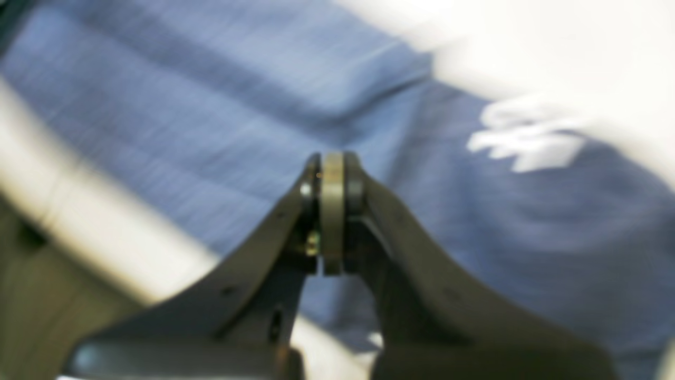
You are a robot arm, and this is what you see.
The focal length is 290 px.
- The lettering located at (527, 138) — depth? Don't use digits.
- seventeen centimetres
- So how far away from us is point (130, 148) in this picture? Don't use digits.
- twenty centimetres
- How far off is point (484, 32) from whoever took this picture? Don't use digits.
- seventeen centimetres
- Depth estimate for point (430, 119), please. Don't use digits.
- eighteen centimetres
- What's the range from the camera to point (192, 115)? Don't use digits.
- nineteen centimetres
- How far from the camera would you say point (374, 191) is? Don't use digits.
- nine centimetres
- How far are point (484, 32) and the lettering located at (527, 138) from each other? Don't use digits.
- seven centimetres
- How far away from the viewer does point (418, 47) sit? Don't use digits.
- eighteen centimetres
